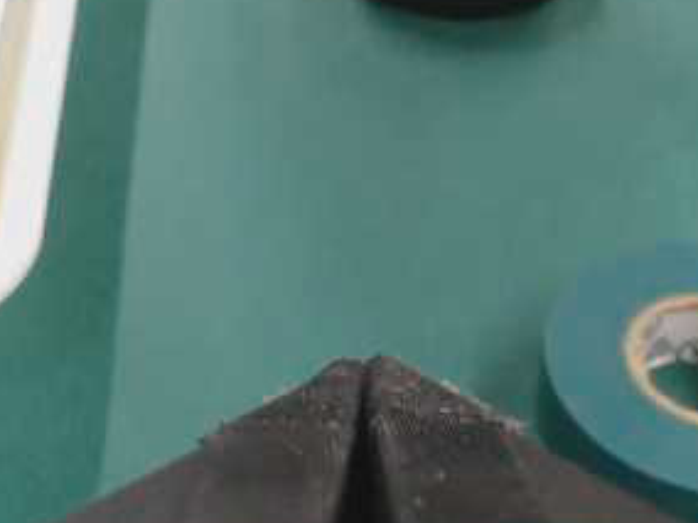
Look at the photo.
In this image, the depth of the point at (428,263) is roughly three hundred sixty-nine millimetres.
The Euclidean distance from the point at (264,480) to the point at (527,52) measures three hundred twenty-six millimetres.
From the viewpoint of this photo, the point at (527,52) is four hundred twenty-eight millimetres away.
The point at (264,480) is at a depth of one hundred fifteen millimetres.
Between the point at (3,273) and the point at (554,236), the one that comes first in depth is the point at (3,273).
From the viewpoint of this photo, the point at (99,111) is four hundred two millimetres away.
